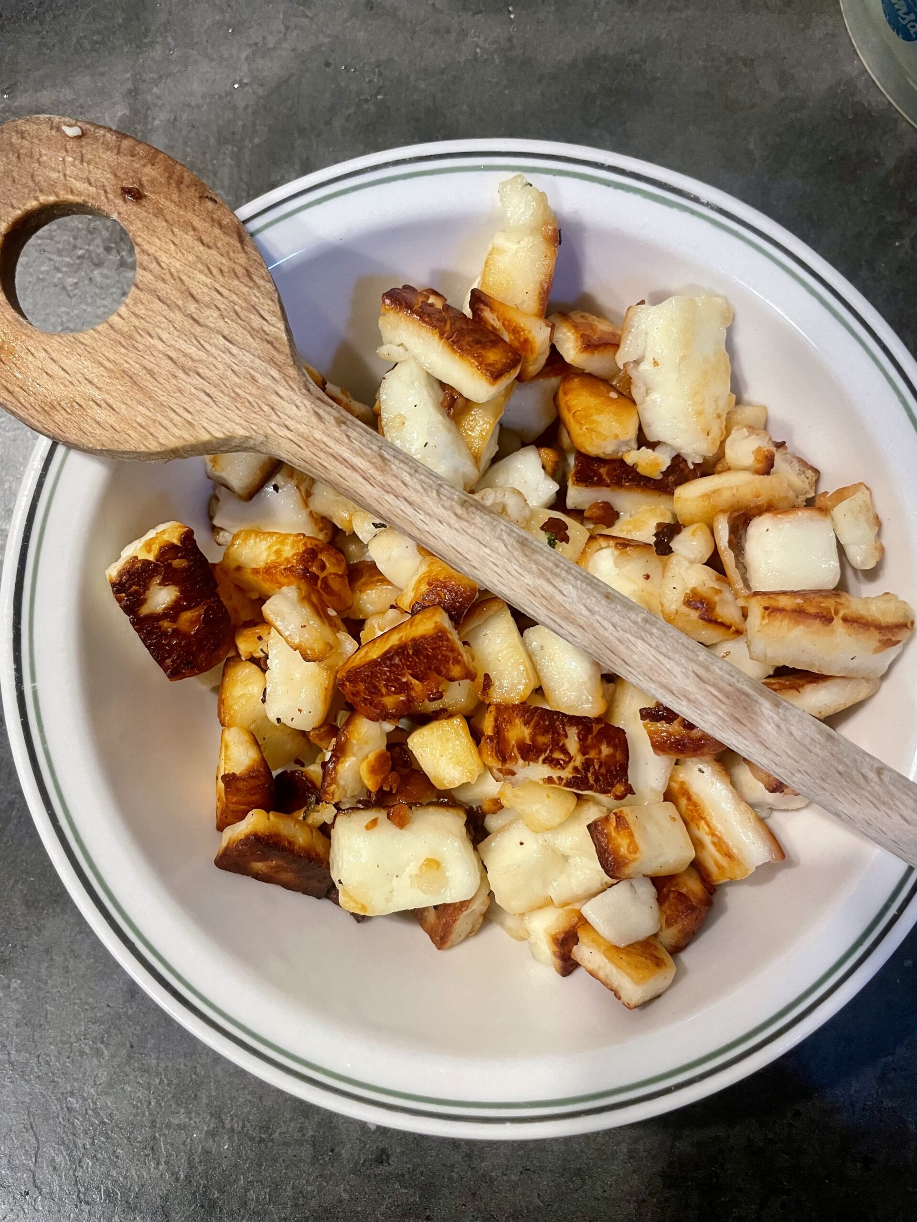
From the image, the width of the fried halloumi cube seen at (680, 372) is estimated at 21mm.
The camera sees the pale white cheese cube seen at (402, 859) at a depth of 237mm.
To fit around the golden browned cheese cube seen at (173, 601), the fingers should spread 19mm.
